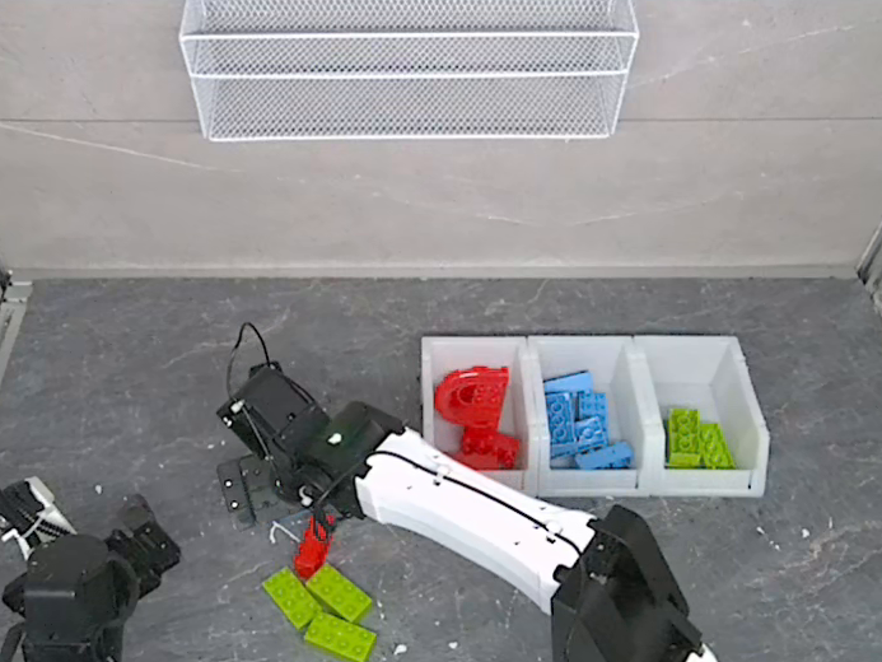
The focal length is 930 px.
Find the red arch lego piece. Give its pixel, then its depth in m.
(472, 396), 1.045 m
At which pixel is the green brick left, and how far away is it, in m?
(292, 596), 0.935 m
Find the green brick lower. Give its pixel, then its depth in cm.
(357, 644), 89.6 cm
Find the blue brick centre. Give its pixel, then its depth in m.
(567, 429), 1.005 m
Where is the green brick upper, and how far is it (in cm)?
(327, 583), 93.5 cm
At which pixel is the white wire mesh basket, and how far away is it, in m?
(545, 65), 0.899 m
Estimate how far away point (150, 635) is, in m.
0.918
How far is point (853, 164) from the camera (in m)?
1.151
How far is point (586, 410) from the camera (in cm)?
106.9
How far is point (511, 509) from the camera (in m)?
0.659
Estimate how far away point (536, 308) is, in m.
1.202
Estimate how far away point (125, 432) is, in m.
1.082
